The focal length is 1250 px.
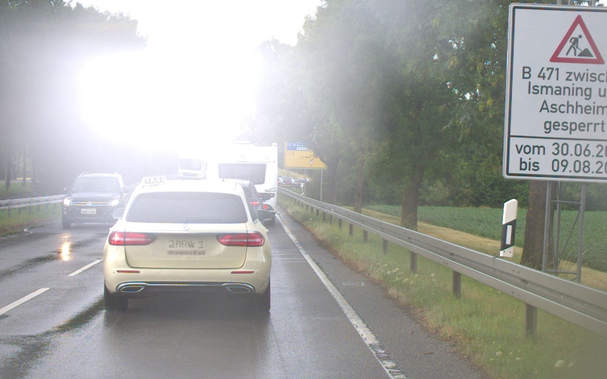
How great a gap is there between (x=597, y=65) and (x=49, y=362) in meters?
10.5

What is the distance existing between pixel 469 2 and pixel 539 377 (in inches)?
467

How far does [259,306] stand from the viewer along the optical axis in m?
12.9

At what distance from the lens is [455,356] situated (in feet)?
34.8

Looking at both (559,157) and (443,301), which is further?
(559,157)

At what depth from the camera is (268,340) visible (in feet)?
42.6

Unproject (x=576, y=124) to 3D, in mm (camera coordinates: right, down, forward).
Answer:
(3893, -927, 17940)

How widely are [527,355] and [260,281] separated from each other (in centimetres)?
358

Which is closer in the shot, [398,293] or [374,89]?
[398,293]

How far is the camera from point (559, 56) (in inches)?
706

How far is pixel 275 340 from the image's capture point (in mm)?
12695

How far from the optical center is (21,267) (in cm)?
2031

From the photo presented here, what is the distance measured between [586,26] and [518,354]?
29.1 feet

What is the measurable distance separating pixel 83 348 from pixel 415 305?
16.2 feet

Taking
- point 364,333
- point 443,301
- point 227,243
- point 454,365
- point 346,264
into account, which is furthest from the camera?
point 346,264

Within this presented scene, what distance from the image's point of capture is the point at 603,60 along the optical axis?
58.8 ft

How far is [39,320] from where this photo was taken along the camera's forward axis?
12.9 m

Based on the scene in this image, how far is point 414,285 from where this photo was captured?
16197 mm

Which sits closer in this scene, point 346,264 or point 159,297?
point 159,297

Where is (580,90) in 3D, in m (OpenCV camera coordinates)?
(3.94, -1.40, 17.91)

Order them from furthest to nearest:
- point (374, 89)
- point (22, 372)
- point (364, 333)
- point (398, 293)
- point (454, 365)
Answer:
point (374, 89), point (398, 293), point (364, 333), point (454, 365), point (22, 372)

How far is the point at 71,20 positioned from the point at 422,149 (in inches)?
1135

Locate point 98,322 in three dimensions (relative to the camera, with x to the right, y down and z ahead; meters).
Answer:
(-2.10, 1.36, 12.86)
